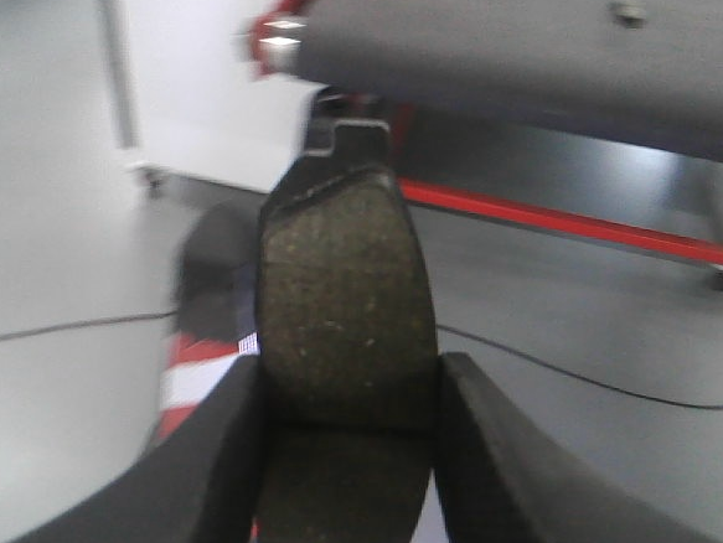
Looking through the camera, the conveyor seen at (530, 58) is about 884 mm away.
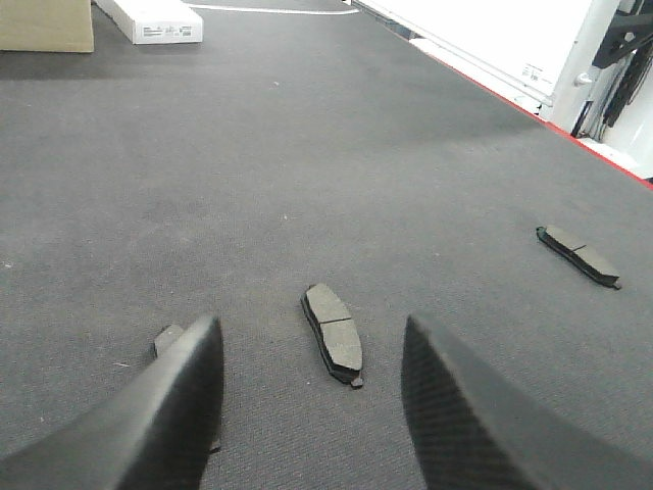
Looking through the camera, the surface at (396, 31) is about 1431 mm away.
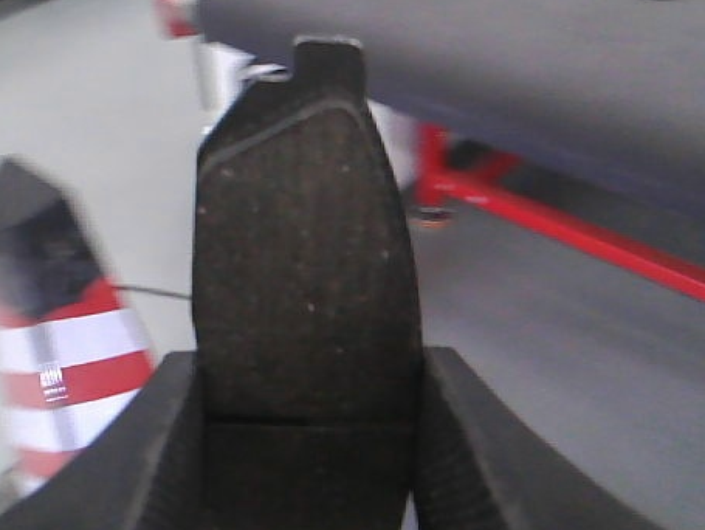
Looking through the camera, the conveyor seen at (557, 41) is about 763 mm away.
